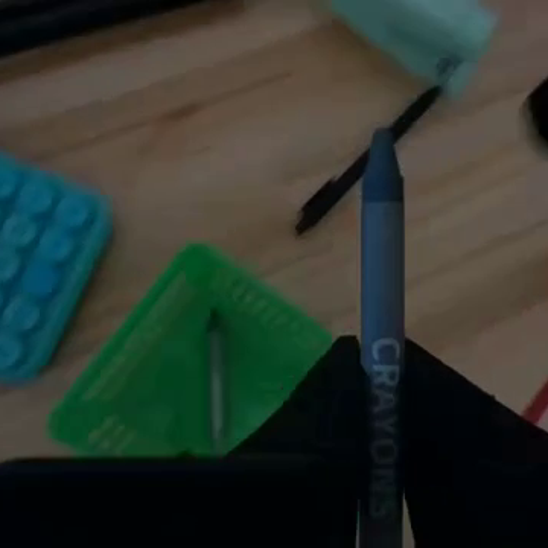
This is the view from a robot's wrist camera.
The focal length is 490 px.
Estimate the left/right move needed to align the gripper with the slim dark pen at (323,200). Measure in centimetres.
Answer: left: 1.8 cm
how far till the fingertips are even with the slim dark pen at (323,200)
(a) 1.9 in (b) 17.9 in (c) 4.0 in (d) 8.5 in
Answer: d
